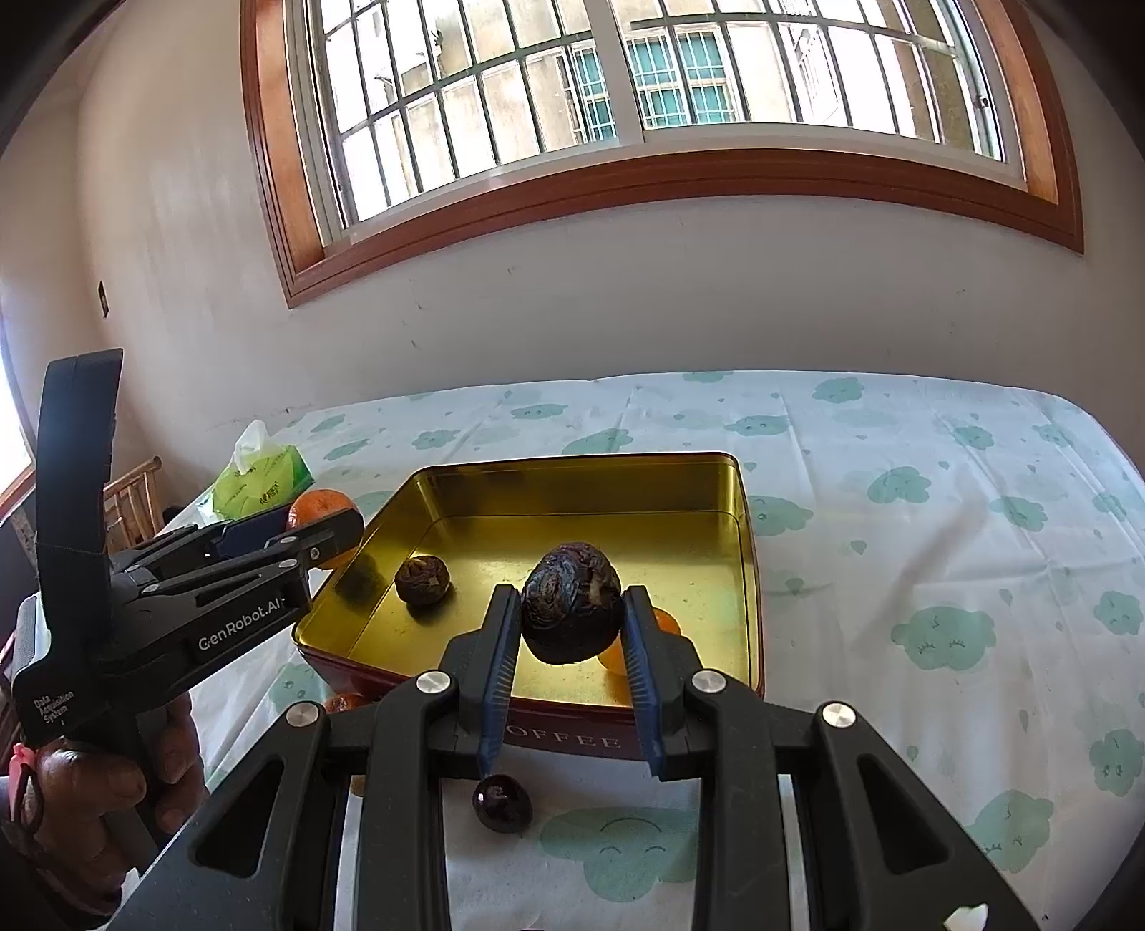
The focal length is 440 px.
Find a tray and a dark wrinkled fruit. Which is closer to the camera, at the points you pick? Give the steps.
Tray: at (670, 521), depth ≈ 30.1 cm
Dark wrinkled fruit: at (570, 609), depth ≈ 11.2 cm
Comparison: 11.2 < 30.1
Closer: dark wrinkled fruit
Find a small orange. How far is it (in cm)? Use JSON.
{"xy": [312, 505], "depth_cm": 19.2}
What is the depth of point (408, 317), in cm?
73.5
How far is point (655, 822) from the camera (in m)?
0.143
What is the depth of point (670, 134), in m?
0.513
